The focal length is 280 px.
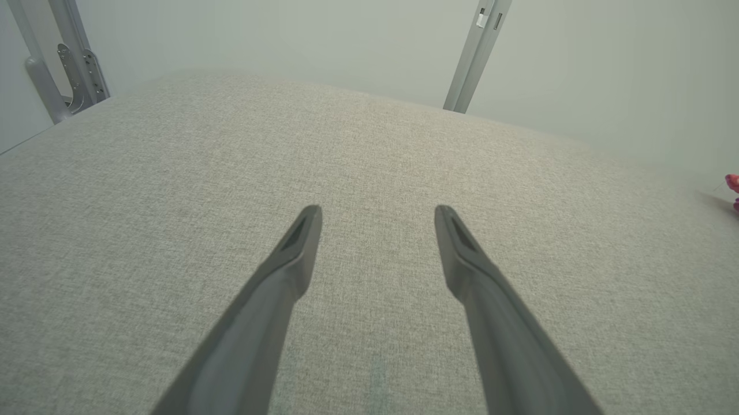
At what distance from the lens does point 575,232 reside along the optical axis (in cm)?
25.2

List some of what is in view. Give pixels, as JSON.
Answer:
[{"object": "garment", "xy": [734, 184]}]

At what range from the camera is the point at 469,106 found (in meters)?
0.784

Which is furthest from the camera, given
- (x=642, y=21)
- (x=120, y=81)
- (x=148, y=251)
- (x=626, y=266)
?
(x=120, y=81)

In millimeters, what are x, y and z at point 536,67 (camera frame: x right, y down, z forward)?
(420, -324, 701)

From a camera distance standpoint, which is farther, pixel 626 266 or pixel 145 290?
pixel 626 266

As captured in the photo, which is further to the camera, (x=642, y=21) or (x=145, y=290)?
(x=642, y=21)

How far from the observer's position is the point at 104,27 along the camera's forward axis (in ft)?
2.260

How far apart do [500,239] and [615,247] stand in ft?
0.383

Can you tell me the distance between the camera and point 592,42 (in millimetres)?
651

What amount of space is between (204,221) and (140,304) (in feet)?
0.209

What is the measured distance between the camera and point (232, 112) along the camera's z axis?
0.316m

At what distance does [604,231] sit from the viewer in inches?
10.29

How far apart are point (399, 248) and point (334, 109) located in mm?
229

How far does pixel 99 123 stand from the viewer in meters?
0.271

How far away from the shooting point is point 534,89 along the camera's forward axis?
73.7 cm

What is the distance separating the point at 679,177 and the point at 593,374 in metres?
0.454

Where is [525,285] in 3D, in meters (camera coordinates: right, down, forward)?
(0.113, 0.066, 0.203)
